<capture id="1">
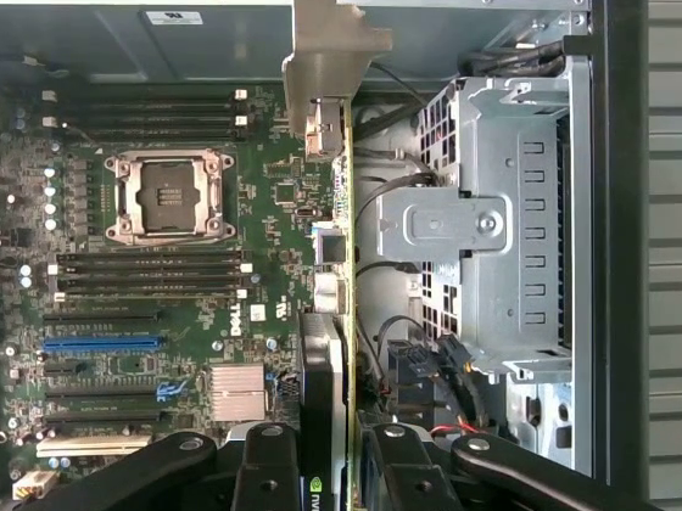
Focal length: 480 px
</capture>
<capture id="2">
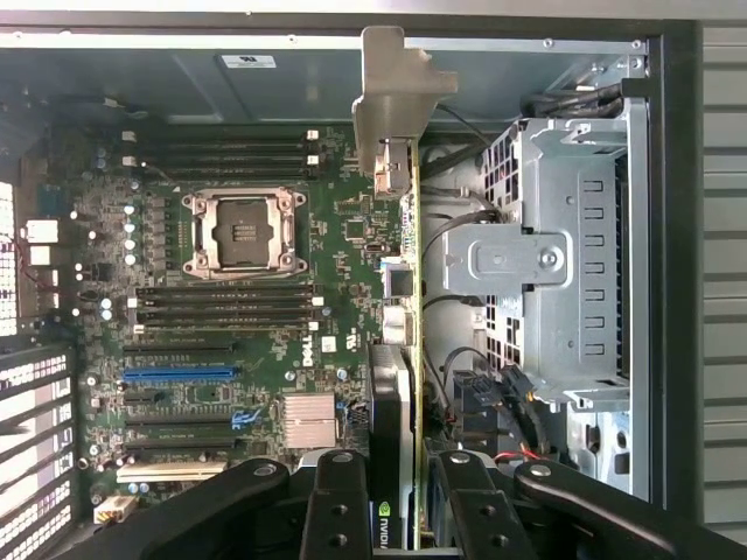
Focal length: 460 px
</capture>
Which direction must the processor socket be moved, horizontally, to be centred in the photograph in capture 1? right
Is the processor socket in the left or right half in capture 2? left
